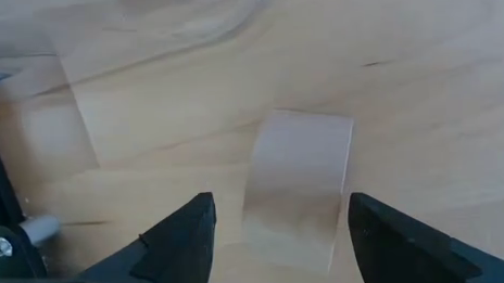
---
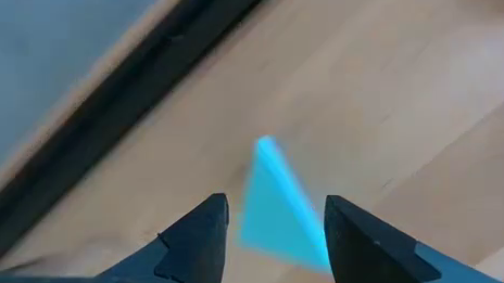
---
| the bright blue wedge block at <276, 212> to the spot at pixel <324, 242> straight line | 0.9 inches |
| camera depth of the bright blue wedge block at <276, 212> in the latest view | 5.9 inches |
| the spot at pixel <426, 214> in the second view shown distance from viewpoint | 5.7 inches |
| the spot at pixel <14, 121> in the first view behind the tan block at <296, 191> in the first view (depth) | 2.6 inches |
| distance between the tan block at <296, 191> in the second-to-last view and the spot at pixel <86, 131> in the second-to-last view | 4.4 inches |
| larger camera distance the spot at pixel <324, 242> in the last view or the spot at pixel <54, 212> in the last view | the spot at pixel <54, 212> in the last view |
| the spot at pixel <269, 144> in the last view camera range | 6.0 inches |
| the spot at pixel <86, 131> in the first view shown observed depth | 6.7 inches |
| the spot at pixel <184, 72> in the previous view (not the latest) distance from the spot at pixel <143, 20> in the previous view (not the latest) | 1.1 inches |
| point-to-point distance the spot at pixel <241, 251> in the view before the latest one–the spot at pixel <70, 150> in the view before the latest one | 4.0 inches |
